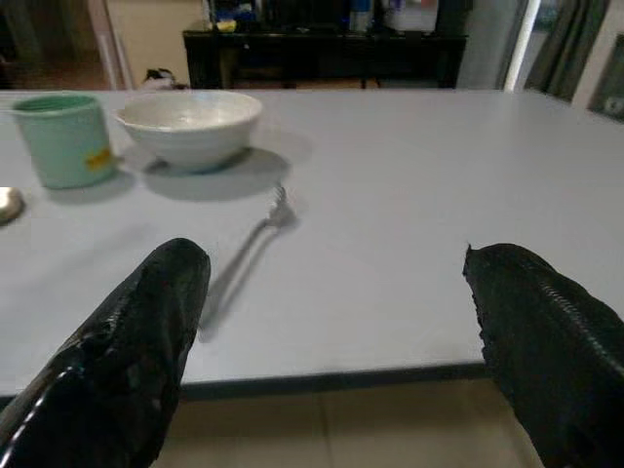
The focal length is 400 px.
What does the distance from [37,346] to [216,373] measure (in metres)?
0.107

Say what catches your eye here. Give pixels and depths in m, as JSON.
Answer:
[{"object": "fork", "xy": [280, 212], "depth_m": 0.354}]

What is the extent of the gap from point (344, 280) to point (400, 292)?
0.039m

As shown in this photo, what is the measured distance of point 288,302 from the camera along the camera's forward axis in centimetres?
25.7

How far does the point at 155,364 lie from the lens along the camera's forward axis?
6.8 cm

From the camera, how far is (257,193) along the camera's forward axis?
1.262ft

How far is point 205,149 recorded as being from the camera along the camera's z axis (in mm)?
397

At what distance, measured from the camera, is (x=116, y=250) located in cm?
30.0

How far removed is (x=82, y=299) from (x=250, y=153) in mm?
271

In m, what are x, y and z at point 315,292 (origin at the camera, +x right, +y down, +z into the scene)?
(0.004, 0.041, 0.266)

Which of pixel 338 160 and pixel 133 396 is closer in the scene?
pixel 133 396

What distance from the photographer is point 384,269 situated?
289 mm

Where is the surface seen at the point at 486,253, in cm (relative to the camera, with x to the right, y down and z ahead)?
(4.2, 0.5, 9.4)

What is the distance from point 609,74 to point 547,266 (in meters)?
1.184

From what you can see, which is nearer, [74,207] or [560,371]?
[560,371]

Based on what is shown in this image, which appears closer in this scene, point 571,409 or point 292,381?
point 571,409

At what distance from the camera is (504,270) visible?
8.5 centimetres

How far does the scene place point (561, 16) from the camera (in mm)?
1238
